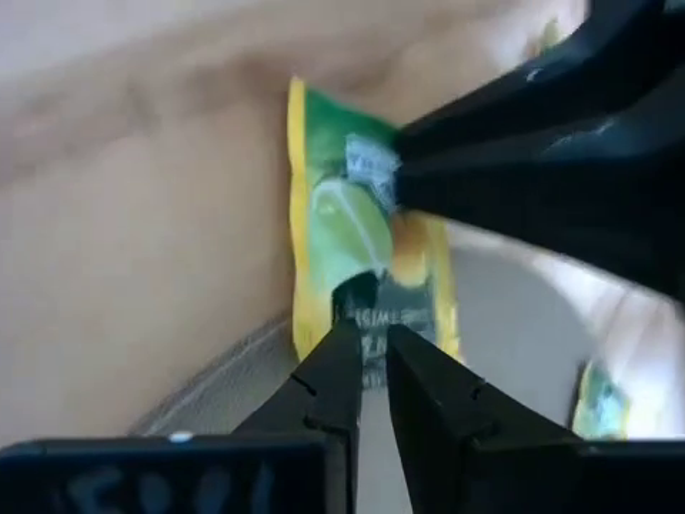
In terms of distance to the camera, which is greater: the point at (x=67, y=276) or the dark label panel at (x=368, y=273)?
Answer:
the dark label panel at (x=368, y=273)
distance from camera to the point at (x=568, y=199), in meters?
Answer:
0.114 m
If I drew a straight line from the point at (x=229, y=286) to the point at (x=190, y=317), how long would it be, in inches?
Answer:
0.4 in
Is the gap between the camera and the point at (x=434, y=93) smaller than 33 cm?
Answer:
yes
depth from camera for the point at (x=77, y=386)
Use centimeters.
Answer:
8.2 cm
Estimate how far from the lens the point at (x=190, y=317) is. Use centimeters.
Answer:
9.7 cm
